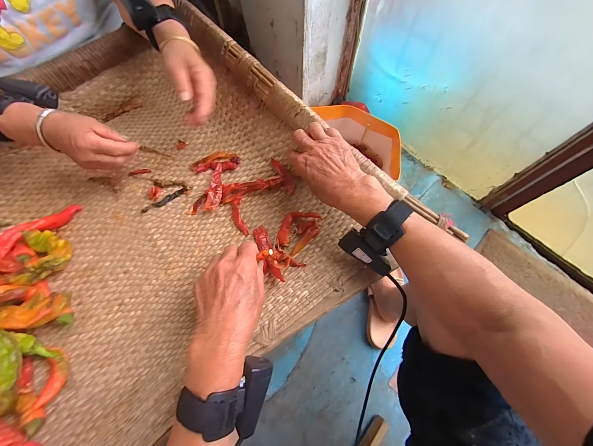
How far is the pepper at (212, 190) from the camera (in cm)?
43.5
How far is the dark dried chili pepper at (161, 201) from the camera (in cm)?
43.2
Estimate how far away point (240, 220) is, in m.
0.404
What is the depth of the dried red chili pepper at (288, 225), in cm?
39.9
